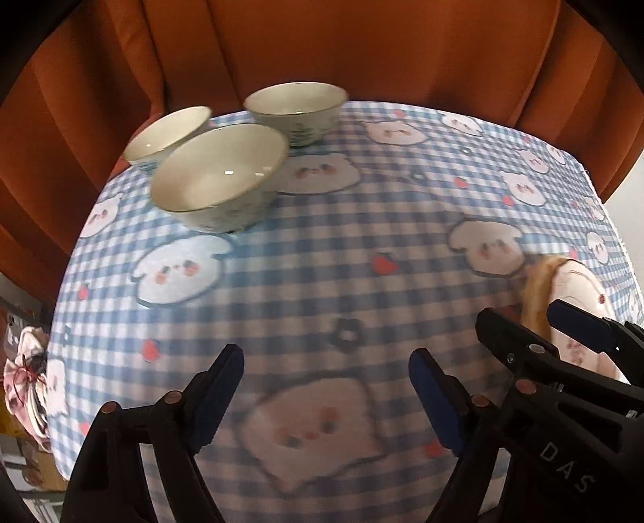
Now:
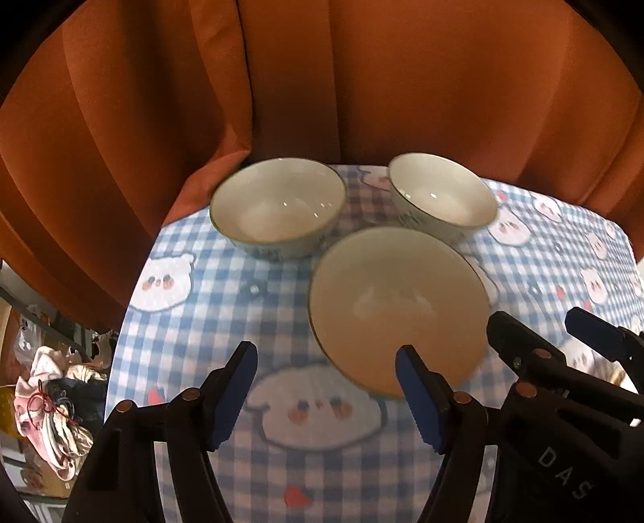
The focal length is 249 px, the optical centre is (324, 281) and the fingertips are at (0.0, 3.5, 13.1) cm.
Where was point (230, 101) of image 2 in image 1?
[145, 81]
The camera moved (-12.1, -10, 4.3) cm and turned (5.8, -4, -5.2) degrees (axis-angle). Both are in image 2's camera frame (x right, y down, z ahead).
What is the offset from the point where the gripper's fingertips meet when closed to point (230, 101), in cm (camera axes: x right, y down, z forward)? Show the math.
In image 1: (145, 81)
Lens distortion: too large to triangulate
Depth ~ 20.6 cm
Right of the camera ~ -10.3 cm
Down from the camera ~ -19.7 cm
From the fingertips = (right, down, depth) - fingertips = (-10.3, -19.7, 20.6) - (0.0, 3.5, 13.1) = (-10.3, -23.2, 7.5) cm
Is that point where the fingertips would close? no
